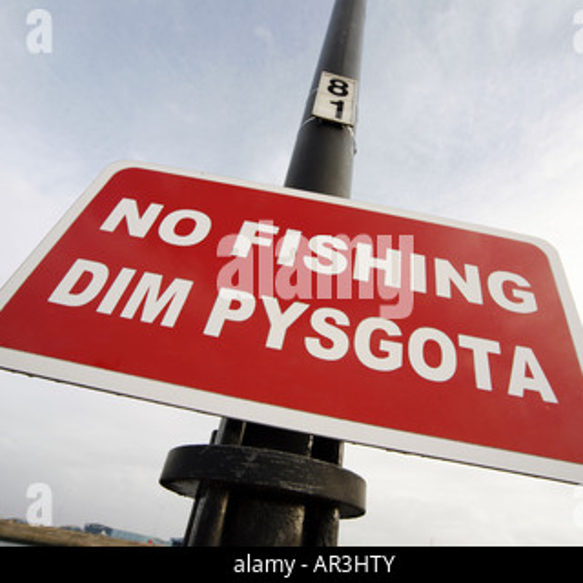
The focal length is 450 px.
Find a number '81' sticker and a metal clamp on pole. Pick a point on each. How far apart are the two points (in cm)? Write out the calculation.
Number '81' sticker: at (336, 99), depth ≈ 73.6 cm
Metal clamp on pole: at (265, 476), depth ≈ 38.3 cm
Difference in the image plane ≈ 48.1 cm
Depth difference = 73.6 - 38.3 = 35.3 cm
Total distance = √(difference in the image plane² + depth difference²) = √(48.1² + 35.3²) = 59.7 cm
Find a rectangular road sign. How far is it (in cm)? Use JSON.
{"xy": [310, 323], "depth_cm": 46.3}
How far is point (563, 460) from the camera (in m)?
0.402
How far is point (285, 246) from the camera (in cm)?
53.2
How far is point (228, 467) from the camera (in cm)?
38.5
